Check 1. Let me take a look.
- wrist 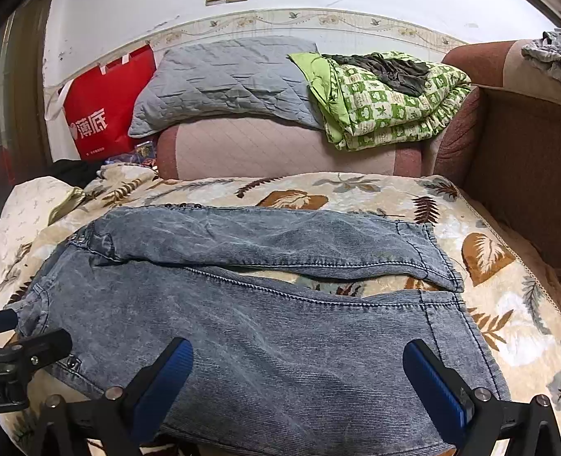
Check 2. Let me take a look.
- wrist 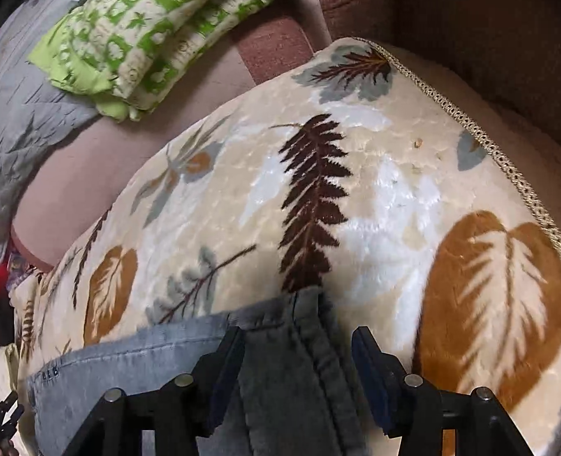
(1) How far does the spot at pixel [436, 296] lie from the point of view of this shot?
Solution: Estimated at 0.120 m.
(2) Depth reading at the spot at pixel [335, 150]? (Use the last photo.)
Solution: Roughly 0.201 m.
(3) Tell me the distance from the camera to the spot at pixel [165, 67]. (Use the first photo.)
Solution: Around 0.671 m.
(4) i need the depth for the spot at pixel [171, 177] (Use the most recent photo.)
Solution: Maybe 0.292 m.
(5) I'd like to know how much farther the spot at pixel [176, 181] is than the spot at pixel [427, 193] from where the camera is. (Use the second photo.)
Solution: by 0.129 m
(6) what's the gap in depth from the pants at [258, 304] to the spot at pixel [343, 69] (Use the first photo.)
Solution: The gap is 0.343 m.
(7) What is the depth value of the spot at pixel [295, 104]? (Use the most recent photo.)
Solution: It's roughly 0.254 m from the lens.
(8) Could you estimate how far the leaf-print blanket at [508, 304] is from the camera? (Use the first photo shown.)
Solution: 0.217 m from the camera.
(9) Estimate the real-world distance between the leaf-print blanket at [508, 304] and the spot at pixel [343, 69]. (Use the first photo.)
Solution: It's about 0.666 m.
